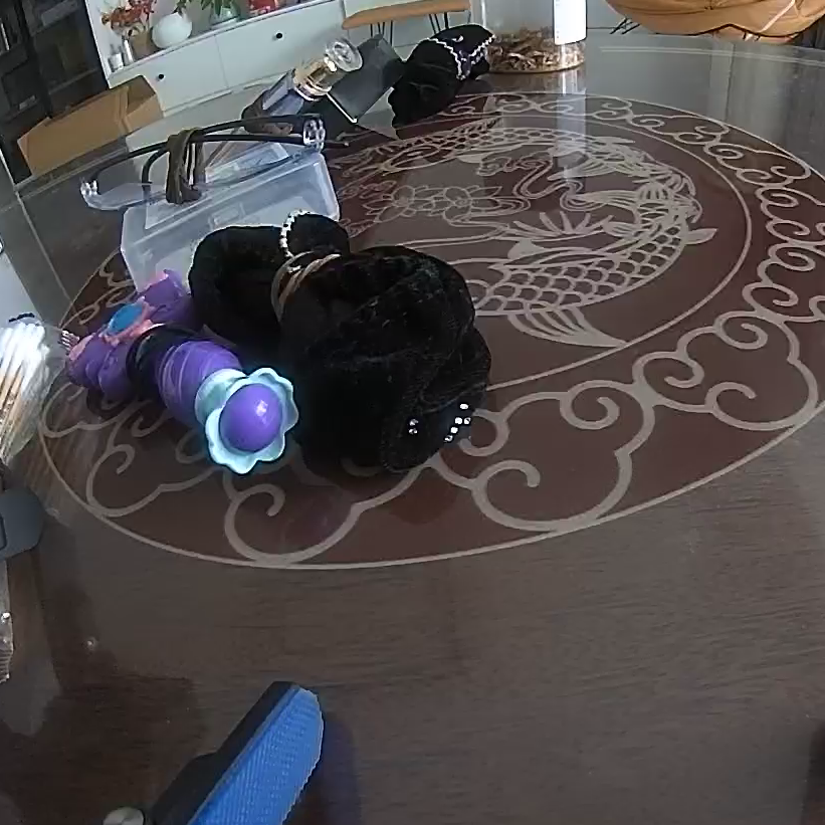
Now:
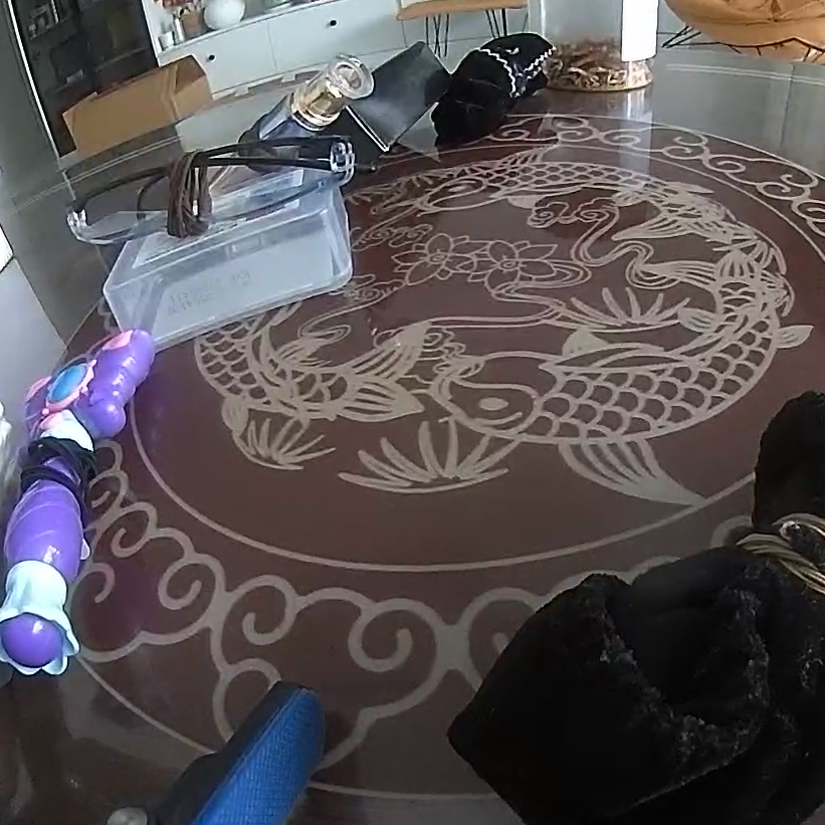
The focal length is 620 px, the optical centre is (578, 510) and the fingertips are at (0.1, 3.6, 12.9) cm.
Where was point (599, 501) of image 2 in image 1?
[541, 349]
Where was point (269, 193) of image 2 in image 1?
[255, 163]
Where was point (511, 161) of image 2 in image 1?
[460, 130]
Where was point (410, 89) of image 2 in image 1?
[372, 74]
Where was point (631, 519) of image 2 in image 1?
[567, 358]
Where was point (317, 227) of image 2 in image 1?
[306, 180]
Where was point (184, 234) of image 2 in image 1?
[182, 201]
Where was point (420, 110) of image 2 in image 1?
[379, 92]
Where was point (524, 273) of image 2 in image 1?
[475, 207]
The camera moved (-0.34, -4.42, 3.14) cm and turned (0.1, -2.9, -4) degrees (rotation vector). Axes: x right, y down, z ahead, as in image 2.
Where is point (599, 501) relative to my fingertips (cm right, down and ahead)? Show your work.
Same point in image 1: (541, 349)
Lens distortion: small
Without the rotation = (541, 349) rotated by (-0.1, 2.9, 4) degrees = (584, 349)
Disparity in y = 349 - 501 = -152 px
Pixels from centre = 349 - 510 = -161 px
Depth = (focal length * move down - pixels from centre * move ahead) / disparity = (620 * (-4.42) - (-161) * 3.14) / (-152) = (-2740.4 - (-505.54)) / (-152) = -2234.86 / (-152) = 14.7 cm
Right of the camera = (x - centre x) * depth / focal length = (599 - 578) * 14.7 / 620 = 0.5 cm
Down from the camera = (y - centre y) * depth / focal length = (501 - 510) * 14.7 / 620 = -0.2 cm
Offset = (right, down, depth) - fingertips = (0.5, -0.2, 14.7) - (0.1, 3.6, 12.9) = (0.4, -3.8, 1.8) cm
Between the fingers? no
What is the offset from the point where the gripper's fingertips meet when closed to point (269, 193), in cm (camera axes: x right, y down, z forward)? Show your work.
Same point in image 1: (255, 163)
Lens distortion: too large to triangulate
Estimated depth: about 17.9 cm
Right of the camera: about -11.0 cm
Down from the camera: about -11.3 cm
Offset = (right, down, depth) - fingertips = (-11.0, -11.3, 17.9) - (0.1, 3.6, 12.9) = (-11.1, -14.9, 5.0) cm
Between the fingers? no
